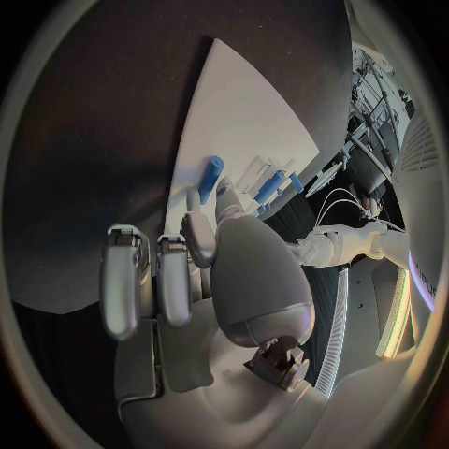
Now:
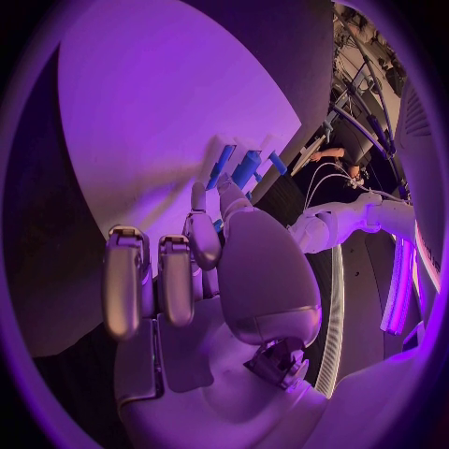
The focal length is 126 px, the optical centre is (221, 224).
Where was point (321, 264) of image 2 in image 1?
[326, 289]
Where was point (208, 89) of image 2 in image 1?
[262, 126]
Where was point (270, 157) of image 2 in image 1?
[291, 176]
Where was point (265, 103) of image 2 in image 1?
[293, 136]
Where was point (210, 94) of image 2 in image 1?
[262, 129]
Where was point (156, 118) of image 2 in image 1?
[233, 137]
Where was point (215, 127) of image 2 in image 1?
[260, 149]
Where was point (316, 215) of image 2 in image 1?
[324, 233]
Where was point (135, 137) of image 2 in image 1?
[219, 144]
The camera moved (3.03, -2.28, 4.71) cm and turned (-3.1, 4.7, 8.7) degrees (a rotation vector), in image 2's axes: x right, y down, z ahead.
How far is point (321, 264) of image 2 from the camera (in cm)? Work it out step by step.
Same point in image 1: (326, 289)
Lens distortion: too large to triangulate
Depth ≈ 171.3 cm
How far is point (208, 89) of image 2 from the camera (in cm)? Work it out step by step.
Same point in image 1: (262, 126)
Lens distortion: too large to triangulate
Depth ≈ 6.5 cm
